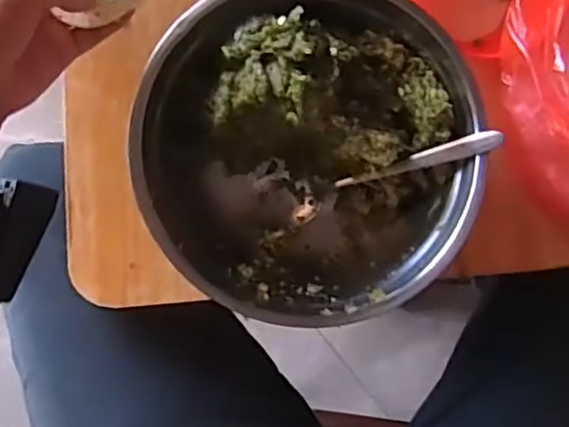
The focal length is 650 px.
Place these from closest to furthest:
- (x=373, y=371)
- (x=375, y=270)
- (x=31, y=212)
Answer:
(x=31, y=212)
(x=375, y=270)
(x=373, y=371)

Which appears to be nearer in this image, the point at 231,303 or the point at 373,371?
the point at 231,303

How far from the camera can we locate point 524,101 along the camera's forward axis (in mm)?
421

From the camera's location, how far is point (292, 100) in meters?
0.40

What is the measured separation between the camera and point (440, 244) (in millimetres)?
421

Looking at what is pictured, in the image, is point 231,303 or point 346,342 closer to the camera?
point 231,303

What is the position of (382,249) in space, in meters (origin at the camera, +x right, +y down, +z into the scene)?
(0.069, 0.024, 0.461)

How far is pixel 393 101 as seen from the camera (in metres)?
0.43

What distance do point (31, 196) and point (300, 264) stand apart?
0.18 m

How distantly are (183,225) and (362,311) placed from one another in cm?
12.6

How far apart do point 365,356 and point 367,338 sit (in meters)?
0.03

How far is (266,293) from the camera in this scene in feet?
1.39

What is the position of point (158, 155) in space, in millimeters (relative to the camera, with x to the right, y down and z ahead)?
(-81, -39, 426)

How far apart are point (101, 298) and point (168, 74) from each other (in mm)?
162

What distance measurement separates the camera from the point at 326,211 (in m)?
0.48

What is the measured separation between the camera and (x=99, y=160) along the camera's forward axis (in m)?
0.47

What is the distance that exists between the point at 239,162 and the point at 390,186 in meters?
0.11

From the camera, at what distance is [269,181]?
475 millimetres

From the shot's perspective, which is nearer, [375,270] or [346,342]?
[375,270]

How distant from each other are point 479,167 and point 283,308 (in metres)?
0.15

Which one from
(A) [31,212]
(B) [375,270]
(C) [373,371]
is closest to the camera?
(A) [31,212]

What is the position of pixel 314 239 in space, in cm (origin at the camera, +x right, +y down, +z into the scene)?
(2.2, 1.7, 47.5)

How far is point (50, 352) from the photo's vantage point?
488 millimetres
